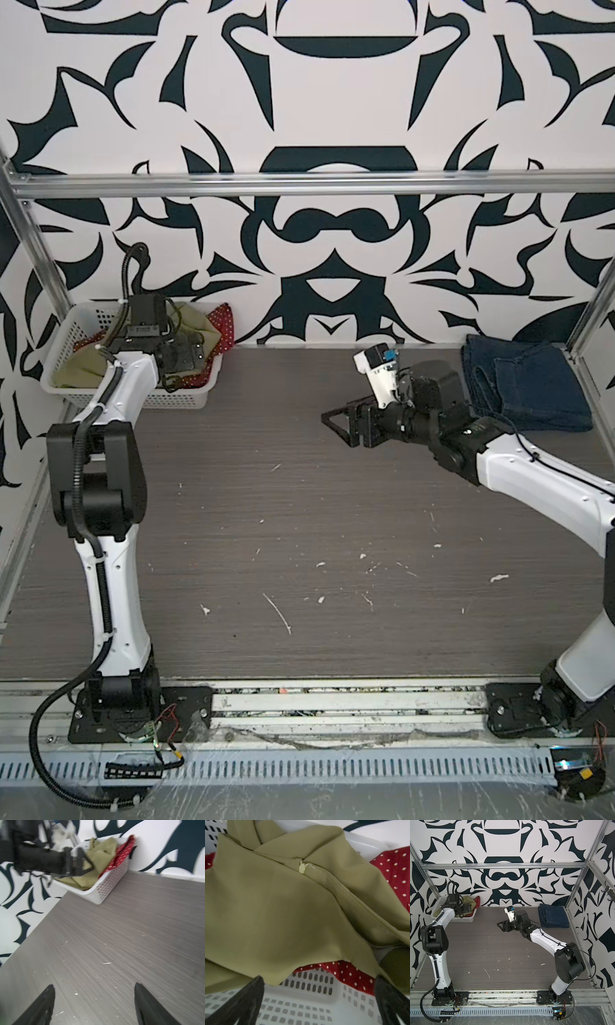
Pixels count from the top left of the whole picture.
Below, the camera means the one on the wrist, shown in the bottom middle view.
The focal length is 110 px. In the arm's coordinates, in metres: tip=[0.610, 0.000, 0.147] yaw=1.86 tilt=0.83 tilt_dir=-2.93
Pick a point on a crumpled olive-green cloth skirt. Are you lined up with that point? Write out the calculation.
Crumpled olive-green cloth skirt: at (259, 912)
Where the gripper would land if lowered vertically: (309, 974)
Gap right in the image ≈ -0.073 m
Gap up in the image ≈ 0.077 m
Image right, in the arm's axes = (cos(yaw), sin(yaw)) = (cos(1.86), sin(1.86)) = (-0.285, 0.958)
Image up, in the arm's axes = (-sin(yaw), cos(yaw)) = (-0.958, -0.285)
Move = gap right × image right + gap up × image up = -0.073 × (-0.285, 0.958) + 0.077 × (-0.958, -0.285) = (-0.053, -0.092) m
Target = tip + move = (0.610, 0.000) + (-0.053, -0.092) = (0.557, -0.092) m
Length of the move = √((-0.053)² + (-0.092)²) = 0.106 m
Lined up (within 0.02 m)? 0.106 ≥ 0.02, so no
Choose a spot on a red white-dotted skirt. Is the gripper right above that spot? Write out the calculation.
Red white-dotted skirt: at (398, 871)
Where the gripper would land if lowered vertically: (309, 974)
Gap right in the image ≈ 0.106 m
Gap up in the image ≈ 0.118 m
Image right, in the arm's axes = (cos(yaw), sin(yaw)) = (cos(1.86), sin(1.86)) = (-0.285, 0.958)
Image up, in the arm's axes = (-sin(yaw), cos(yaw)) = (-0.958, -0.285)
Move = gap right × image right + gap up × image up = 0.106 × (-0.285, 0.958) + 0.118 × (-0.958, -0.285) = (-0.143, 0.068) m
Target = tip + move = (0.610, 0.000) + (-0.143, 0.068) = (0.467, 0.068) m
Length of the move = √((-0.143)² + 0.068²) = 0.158 m
Lined up (within 0.02 m)? 0.158 ≥ 0.02, so no
